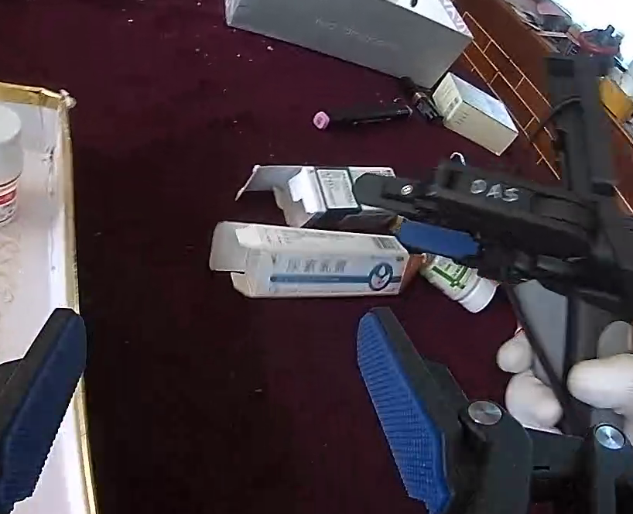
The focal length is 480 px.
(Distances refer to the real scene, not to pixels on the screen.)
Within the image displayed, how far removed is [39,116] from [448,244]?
26.1 cm

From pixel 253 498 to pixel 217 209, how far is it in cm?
17.5

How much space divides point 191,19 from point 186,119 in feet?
0.55

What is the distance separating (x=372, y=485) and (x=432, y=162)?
1.102ft

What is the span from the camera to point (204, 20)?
436 millimetres

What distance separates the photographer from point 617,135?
0.92 metres

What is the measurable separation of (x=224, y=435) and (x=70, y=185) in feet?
0.46

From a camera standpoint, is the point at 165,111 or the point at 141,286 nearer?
the point at 141,286

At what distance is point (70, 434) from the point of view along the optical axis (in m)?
0.17

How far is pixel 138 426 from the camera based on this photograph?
0.638 ft

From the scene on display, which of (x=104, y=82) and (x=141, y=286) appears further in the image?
(x=104, y=82)

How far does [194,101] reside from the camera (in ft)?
1.14

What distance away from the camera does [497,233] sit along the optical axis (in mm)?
216

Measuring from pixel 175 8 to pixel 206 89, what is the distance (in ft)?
0.46

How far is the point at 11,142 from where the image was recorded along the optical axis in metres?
0.17

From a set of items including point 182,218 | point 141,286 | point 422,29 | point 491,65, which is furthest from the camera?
point 491,65

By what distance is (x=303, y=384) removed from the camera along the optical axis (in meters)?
0.25

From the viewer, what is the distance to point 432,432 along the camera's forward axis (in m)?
0.08

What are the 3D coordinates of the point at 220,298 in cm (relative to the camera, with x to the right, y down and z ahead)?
(-5.2, 2.3, 25.8)

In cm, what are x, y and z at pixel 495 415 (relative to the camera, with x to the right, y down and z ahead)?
(3.5, 3.0, 8.3)

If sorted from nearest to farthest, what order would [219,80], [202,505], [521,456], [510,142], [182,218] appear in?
1. [521,456]
2. [202,505]
3. [182,218]
4. [219,80]
5. [510,142]

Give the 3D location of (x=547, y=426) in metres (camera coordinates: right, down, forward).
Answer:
(0.115, 0.083, 0.202)
